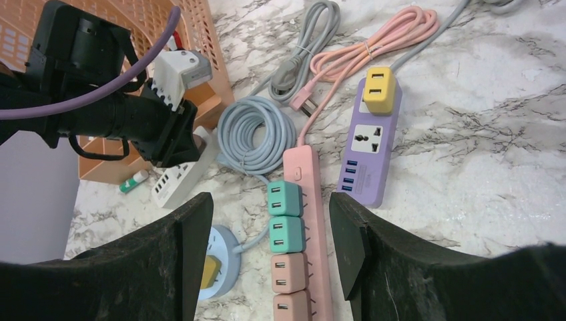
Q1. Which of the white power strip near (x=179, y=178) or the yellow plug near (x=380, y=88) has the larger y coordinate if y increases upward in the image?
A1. The yellow plug.

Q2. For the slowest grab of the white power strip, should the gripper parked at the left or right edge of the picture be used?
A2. Right.

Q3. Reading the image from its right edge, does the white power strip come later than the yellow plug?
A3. Yes.

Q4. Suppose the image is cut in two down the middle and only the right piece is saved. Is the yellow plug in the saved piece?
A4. Yes.

